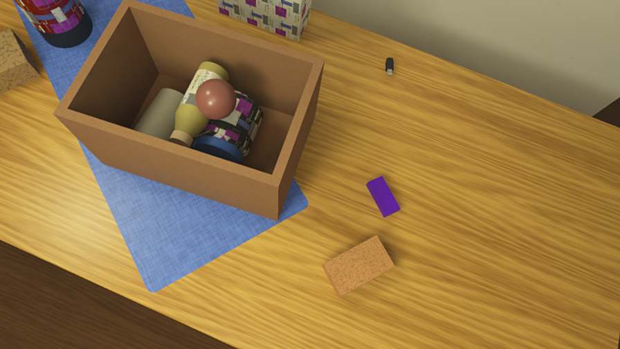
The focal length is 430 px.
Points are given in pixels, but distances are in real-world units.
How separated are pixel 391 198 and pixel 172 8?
0.544 m

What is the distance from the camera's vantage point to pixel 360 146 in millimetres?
745

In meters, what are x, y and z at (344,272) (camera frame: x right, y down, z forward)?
(0.051, 0.145, 0.634)

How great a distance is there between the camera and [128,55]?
64.6cm

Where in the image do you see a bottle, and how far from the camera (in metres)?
(188, 107), 0.608 metres

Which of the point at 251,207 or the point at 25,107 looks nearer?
the point at 251,207

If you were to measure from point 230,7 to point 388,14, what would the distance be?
40.5cm

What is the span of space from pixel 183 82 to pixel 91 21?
216 millimetres

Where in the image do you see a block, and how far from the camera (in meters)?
(383, 197), 0.699 meters

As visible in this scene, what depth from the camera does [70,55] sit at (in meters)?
0.766

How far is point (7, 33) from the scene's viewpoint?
2.360ft

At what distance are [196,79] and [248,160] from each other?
15.8cm

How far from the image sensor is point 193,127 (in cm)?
60.9

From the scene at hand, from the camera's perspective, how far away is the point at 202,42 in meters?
0.633

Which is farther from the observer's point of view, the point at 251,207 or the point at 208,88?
the point at 251,207

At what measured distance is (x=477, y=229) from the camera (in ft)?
2.322

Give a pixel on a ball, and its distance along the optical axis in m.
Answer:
(215, 99), 0.571 m

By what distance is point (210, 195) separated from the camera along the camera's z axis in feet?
2.196

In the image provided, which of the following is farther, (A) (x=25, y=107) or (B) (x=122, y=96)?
(A) (x=25, y=107)

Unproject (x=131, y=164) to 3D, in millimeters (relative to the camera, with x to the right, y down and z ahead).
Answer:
(-269, -15, 646)

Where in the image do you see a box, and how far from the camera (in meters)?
(358,266), 0.639 meters
